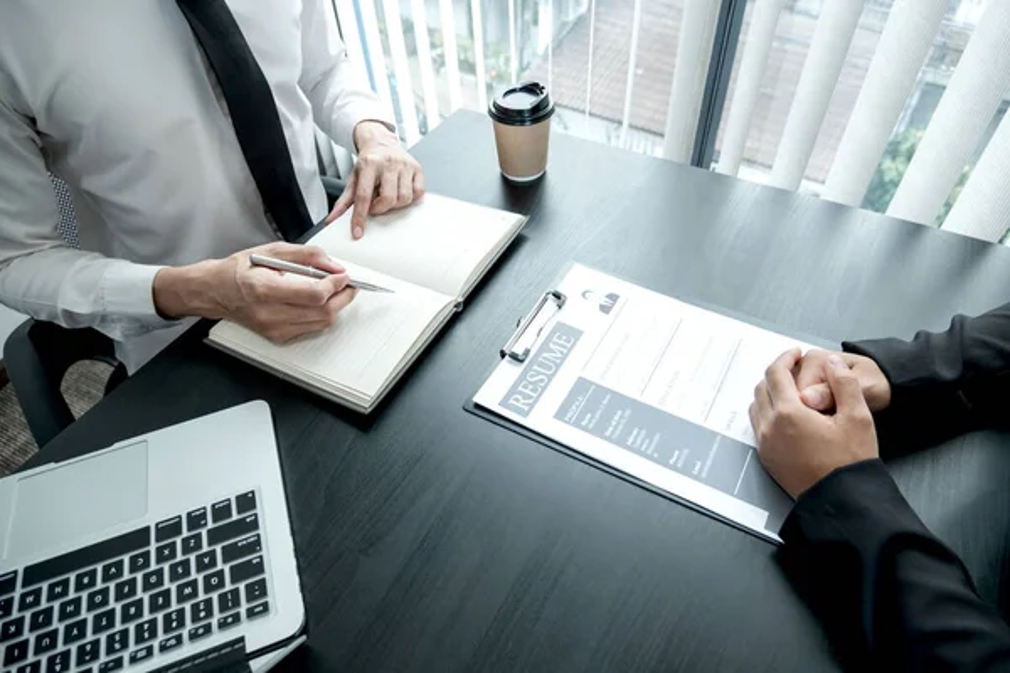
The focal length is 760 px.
Can you estimate how long the paper coffee cup is?
[A] 6.2 cm [B] 9.6 cm
-> [B] 9.6 cm
I'd like to know the width of the pen seen at (310,273).
-> 0.9 cm
The open notebook or the paper coffee cup, farther from camera?
[A] the paper coffee cup [B] the open notebook
-> [A] the paper coffee cup
Not the pixel distance, the real one: how far is the paper coffee cup seen at (522,130) from the clipboard seen at (527,344)?
[A] 40.0 cm [B] 23.8 cm [C] 8.4 cm [D] 14.1 cm
-> [B] 23.8 cm
